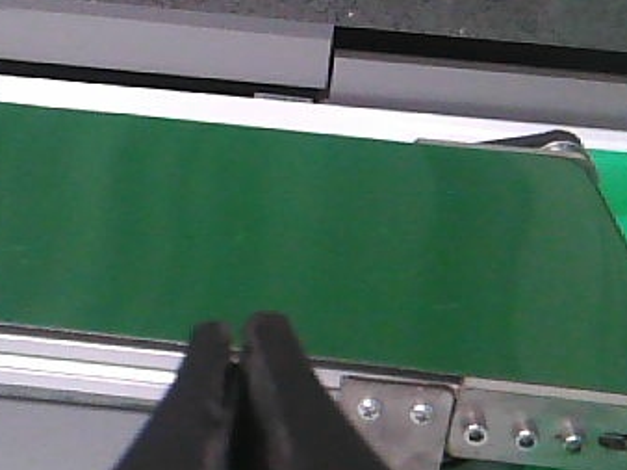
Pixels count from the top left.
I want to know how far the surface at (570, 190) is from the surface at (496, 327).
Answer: roughly 10.8 cm
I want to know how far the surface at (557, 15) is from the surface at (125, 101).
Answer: roughly 27.4 cm
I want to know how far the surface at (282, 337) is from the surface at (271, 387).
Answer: roughly 1.5 cm
